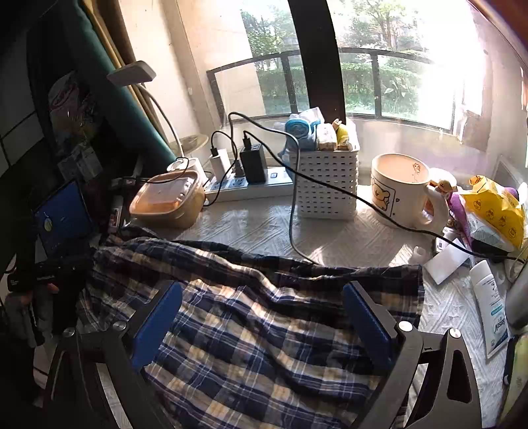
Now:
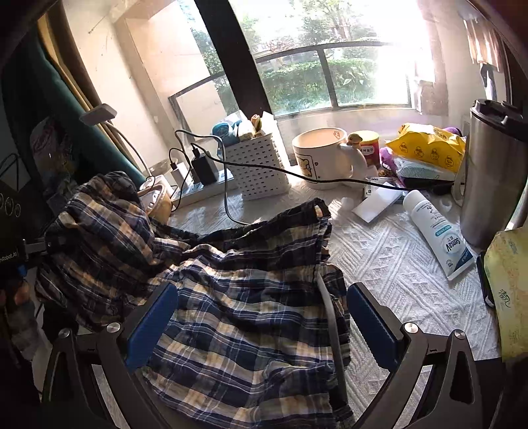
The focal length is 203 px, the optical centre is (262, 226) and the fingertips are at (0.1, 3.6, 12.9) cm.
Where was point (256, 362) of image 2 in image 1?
[311, 428]
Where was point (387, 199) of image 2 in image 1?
[457, 261]
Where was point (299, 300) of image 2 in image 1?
[366, 368]
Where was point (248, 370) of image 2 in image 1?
out of view
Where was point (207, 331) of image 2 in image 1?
[261, 399]
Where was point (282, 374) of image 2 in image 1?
out of view
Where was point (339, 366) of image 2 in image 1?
out of view
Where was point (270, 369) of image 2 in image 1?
out of view
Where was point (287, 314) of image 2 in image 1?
[356, 387]
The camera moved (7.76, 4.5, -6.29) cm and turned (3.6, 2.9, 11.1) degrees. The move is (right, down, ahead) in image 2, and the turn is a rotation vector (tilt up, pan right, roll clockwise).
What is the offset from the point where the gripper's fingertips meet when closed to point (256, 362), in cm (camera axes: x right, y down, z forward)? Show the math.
Same point in image 1: (311, 428)
Lens distortion: too large to triangulate
Estimated depth ≈ 16.0 cm
Right of the camera ≈ -0.7 cm
Down from the camera ≈ 12.8 cm
From the fingertips = (right, down, depth) - fingertips = (-0.7, 12.8, 16.0) - (0.1, 3.6, 12.9) = (-0.8, 9.2, 3.1) cm
Would closing now pinch that exact spot? no
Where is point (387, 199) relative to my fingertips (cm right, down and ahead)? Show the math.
Same point in image 1: (457, 261)
Lens distortion: too large to triangulate
Estimated depth ≈ 24.7 cm
Right of the camera ≈ 17.8 cm
Down from the camera ≈ -3.8 cm
From the fingertips = (right, down, depth) - fingertips = (17.8, -3.8, 24.7) - (0.1, 3.6, 12.9) = (17.7, -7.4, 11.8) cm
Would closing now pinch that exact spot? no
